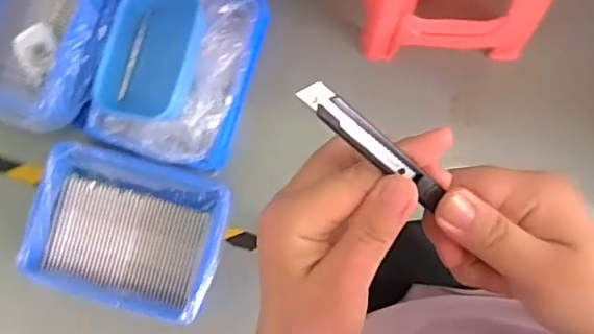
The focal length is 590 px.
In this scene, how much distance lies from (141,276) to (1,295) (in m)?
0.609

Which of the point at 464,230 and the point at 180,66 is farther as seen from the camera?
the point at 180,66

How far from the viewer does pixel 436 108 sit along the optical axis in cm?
128.7

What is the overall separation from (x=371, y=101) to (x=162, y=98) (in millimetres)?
462

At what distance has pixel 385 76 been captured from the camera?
4.284ft

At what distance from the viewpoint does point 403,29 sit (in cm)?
115.9

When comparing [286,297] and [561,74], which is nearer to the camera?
[286,297]

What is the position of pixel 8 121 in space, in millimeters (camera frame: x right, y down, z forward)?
(-614, -97, 1248)

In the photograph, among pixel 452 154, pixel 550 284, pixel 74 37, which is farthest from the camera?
pixel 452 154

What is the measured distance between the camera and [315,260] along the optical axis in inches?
9.53

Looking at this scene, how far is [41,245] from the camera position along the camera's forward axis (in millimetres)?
1255

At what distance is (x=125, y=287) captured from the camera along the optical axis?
129.2cm

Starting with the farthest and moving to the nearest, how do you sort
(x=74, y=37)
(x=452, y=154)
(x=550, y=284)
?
1. (x=452, y=154)
2. (x=74, y=37)
3. (x=550, y=284)

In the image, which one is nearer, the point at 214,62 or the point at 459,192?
the point at 459,192

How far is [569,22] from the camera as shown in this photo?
119.9 cm

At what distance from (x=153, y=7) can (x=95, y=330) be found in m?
0.991

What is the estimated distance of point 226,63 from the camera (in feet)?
4.061

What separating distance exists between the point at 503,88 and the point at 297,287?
1.127m

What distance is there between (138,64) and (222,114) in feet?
0.701

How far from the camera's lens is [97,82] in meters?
1.237

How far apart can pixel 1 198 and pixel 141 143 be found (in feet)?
1.715

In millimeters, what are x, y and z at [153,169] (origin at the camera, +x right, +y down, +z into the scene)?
(-311, 6, 1271)

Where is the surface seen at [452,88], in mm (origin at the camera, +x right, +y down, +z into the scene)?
(337, -170, 1268)
